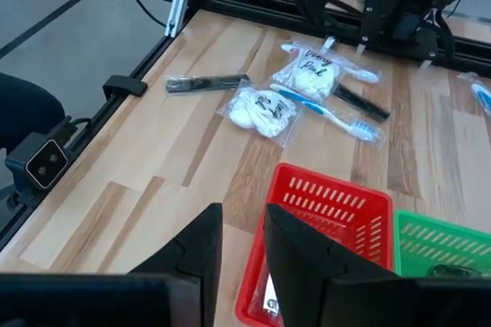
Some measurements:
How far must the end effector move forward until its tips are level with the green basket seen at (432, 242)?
0.137 m

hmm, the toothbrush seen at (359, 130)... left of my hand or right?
right

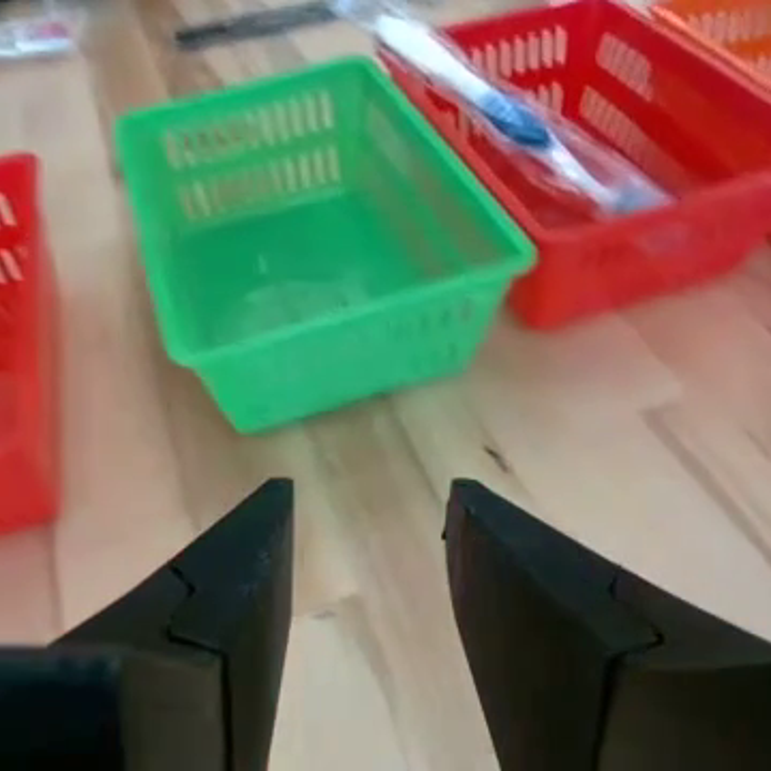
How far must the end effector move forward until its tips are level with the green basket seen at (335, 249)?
0.208 m

